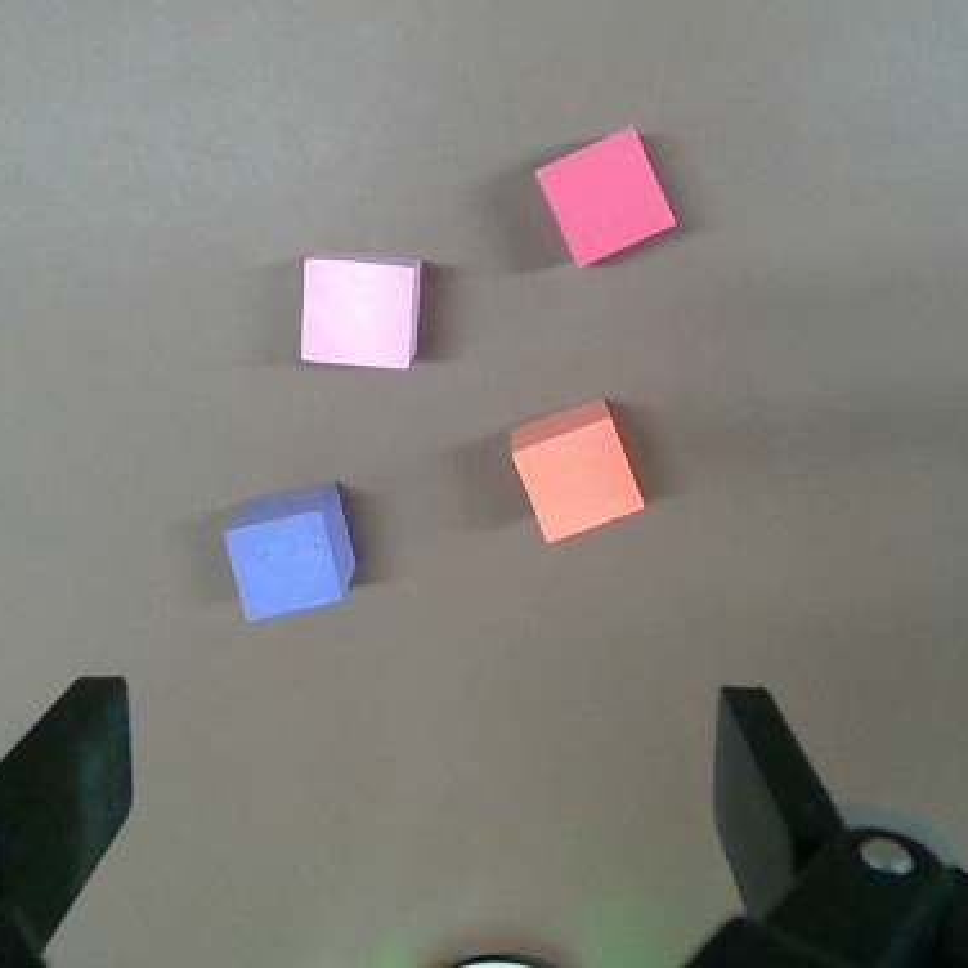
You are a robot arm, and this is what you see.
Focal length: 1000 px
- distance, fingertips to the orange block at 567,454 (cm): 43
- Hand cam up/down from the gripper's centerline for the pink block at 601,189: up
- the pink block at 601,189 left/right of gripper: right
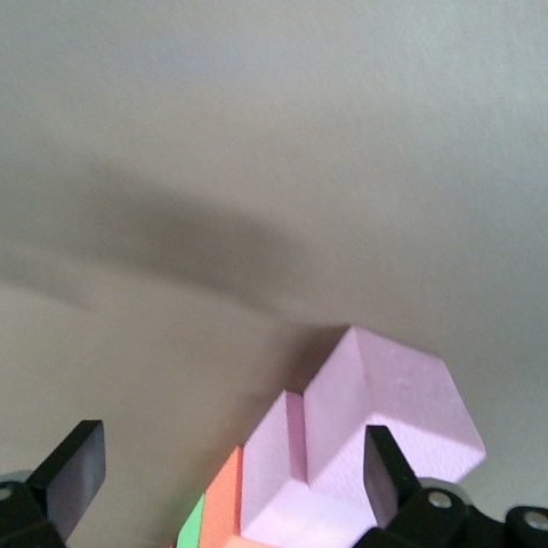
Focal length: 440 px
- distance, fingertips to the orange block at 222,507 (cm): 13
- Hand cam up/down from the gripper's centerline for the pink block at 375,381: up
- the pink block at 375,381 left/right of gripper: right
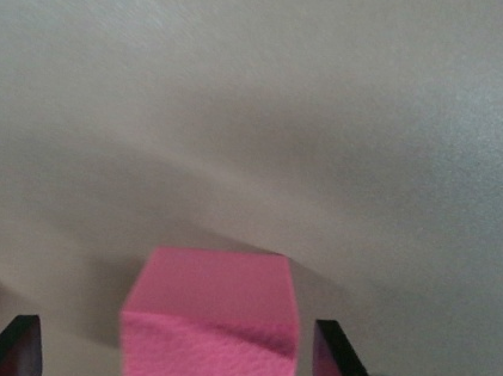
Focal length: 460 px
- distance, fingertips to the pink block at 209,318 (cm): 2
